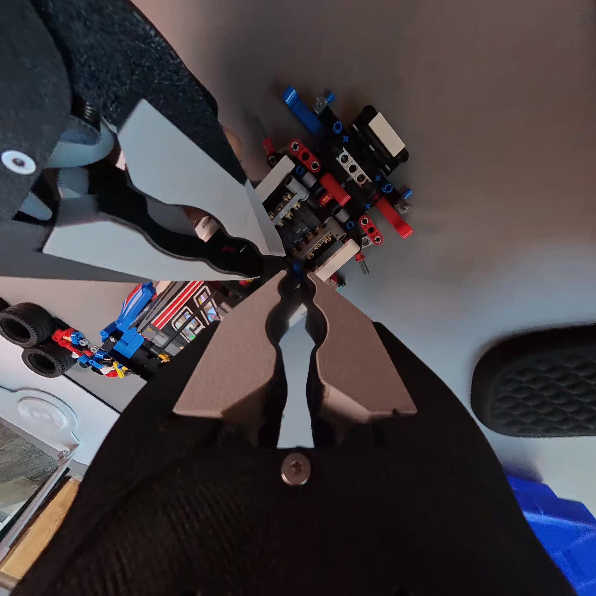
> Depth of point <555, 253> from the viewer? I need it in m. Number only.
0.192
> Depth of point <449, 214> from the viewer? I need it in m. Number only.
0.186
> Depth of point <429, 537> from the viewer? I need it in m. Number only.
0.042
> Depth of point <454, 48> from the viewer? I need it in m. Number only.
0.146
> Depth of point <280, 334> from the viewer? I need it in m. Number only.
0.108
> Depth of point <164, 476> from the viewer? I need it in m. Number only.
0.049
